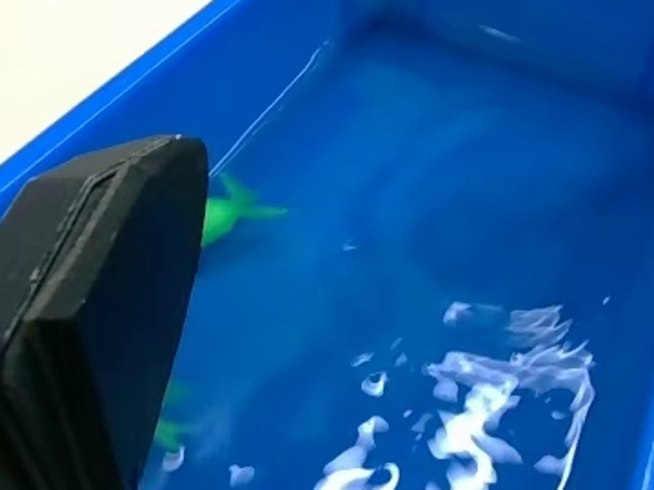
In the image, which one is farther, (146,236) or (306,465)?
(306,465)

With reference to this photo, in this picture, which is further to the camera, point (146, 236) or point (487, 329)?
point (487, 329)

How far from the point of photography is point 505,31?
0.324 meters

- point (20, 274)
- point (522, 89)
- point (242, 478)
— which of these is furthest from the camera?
point (522, 89)

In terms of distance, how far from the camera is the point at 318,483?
8.39 inches

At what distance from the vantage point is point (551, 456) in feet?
0.700

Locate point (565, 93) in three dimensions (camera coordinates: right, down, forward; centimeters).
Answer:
(11.1, -7.1, 32.2)

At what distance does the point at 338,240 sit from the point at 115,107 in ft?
0.307

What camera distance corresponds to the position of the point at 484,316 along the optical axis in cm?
24.9

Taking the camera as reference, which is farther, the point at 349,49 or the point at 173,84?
the point at 349,49

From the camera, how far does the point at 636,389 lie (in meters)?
0.169

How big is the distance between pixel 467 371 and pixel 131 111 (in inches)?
5.49

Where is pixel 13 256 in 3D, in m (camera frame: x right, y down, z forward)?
(-0.027, 0.001, 0.065)

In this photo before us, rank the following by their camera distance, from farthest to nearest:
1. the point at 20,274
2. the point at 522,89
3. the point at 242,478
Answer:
the point at 522,89 > the point at 242,478 > the point at 20,274

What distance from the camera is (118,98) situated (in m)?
0.232

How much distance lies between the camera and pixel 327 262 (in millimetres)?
269

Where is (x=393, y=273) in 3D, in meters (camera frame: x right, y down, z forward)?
(0.024, 0.010, 0.265)

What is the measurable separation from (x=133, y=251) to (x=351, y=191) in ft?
0.748

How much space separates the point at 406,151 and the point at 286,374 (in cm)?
12.4

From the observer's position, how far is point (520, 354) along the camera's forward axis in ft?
0.780

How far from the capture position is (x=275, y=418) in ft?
0.741

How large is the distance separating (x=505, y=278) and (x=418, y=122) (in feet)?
0.329

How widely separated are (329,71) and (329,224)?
0.312ft
